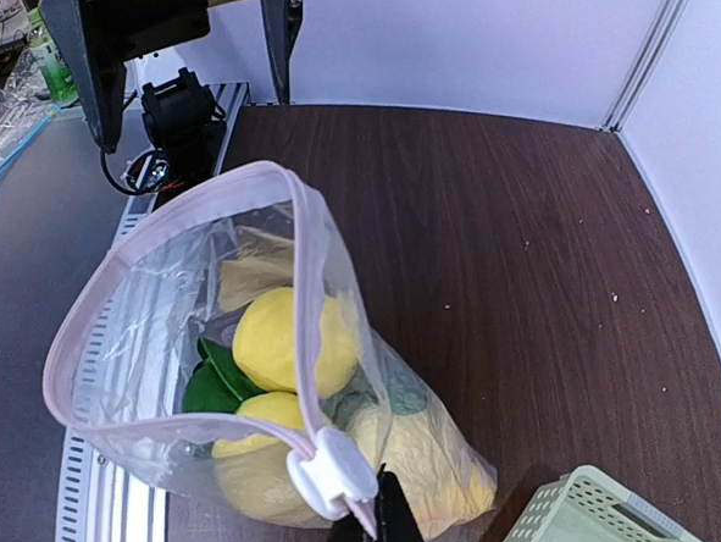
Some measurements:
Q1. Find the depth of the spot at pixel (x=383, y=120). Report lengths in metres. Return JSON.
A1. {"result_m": 0.622}

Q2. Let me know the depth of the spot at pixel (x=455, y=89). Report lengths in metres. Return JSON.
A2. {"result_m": 0.675}

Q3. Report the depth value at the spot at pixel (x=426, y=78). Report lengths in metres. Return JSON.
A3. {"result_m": 0.655}

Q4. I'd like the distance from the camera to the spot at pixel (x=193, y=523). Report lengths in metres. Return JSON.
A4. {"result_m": 0.316}

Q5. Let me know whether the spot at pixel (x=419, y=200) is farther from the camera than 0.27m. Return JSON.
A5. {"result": true}

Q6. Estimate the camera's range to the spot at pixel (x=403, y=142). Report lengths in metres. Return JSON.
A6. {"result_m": 0.595}

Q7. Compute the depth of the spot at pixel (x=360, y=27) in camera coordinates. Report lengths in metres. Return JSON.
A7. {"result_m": 0.571}

